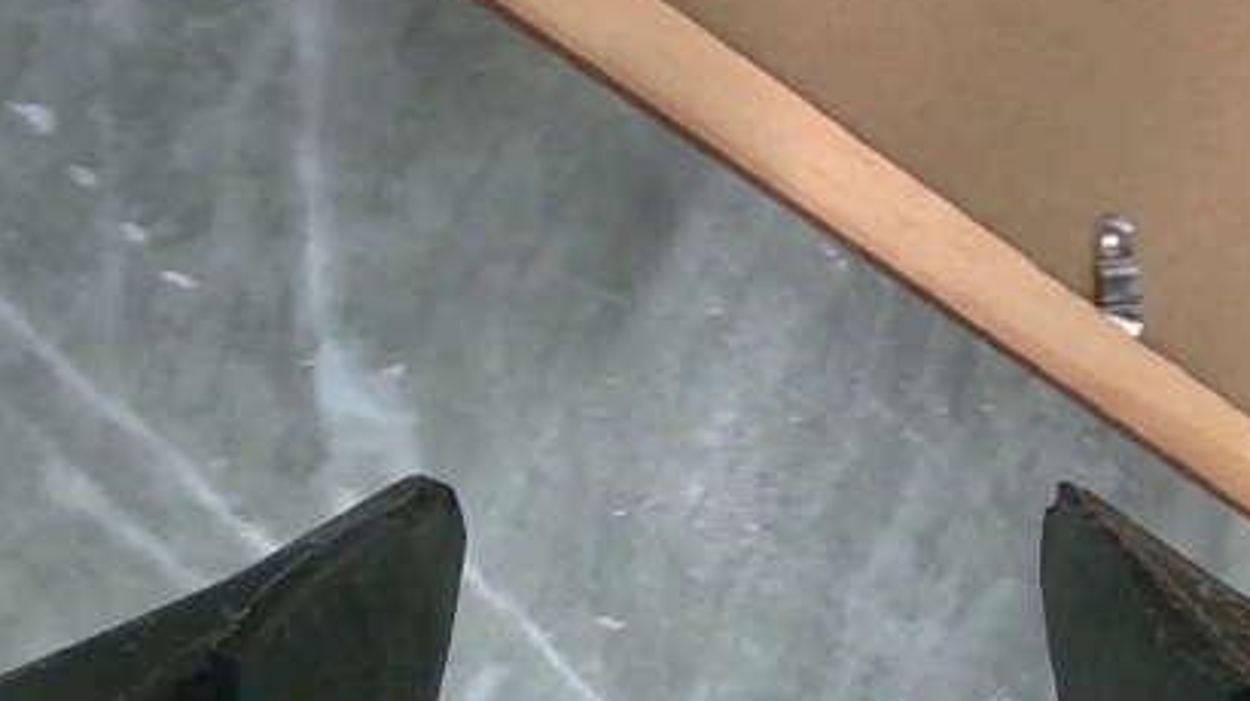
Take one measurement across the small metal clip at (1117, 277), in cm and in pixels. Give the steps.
True span ≈ 1.9 cm
Opposite edges: (1117, 217), (1117, 324)
Span in the image = 324 - 217 = 107 px
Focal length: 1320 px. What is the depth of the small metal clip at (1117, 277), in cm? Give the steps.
Depth = focal length * true span / span in the image = 1320 * 1.9 / 107 = 23.4 cm
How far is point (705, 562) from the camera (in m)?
0.235
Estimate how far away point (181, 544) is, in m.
0.208
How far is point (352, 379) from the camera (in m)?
0.211
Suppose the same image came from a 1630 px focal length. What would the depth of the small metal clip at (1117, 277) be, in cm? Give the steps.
Depth = focal length * true span / span in the image = 1630 * 1.9 / 107 = 28.9 cm
